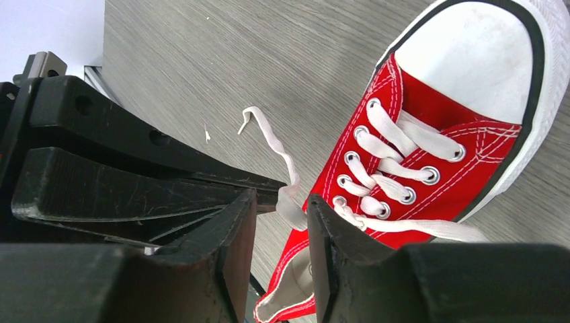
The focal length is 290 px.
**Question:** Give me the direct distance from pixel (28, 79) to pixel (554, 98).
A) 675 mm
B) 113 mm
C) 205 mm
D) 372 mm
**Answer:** C) 205 mm

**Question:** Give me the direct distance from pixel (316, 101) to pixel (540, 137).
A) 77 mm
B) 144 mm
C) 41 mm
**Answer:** B) 144 mm

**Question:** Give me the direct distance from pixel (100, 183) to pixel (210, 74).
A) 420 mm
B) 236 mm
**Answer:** B) 236 mm

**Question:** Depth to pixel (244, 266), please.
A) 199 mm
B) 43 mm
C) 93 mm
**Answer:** C) 93 mm

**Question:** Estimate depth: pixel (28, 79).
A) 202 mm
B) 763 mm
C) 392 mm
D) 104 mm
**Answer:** D) 104 mm

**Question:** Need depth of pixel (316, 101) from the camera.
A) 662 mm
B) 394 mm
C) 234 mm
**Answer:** C) 234 mm

